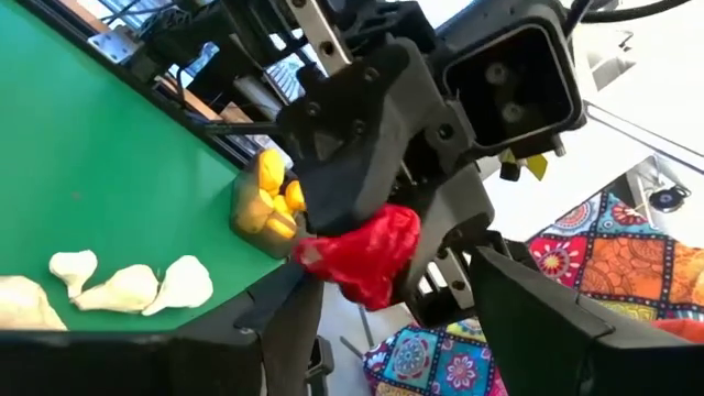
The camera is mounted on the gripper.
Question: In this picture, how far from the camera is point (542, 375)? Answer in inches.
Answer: 2.6 inches

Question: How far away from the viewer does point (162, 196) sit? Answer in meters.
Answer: 0.514 meters

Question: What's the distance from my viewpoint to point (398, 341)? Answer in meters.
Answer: 2.266 meters

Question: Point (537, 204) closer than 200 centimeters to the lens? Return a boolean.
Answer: false

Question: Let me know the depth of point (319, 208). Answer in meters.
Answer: 0.087 meters

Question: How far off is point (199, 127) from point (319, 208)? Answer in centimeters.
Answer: 70.6 centimeters

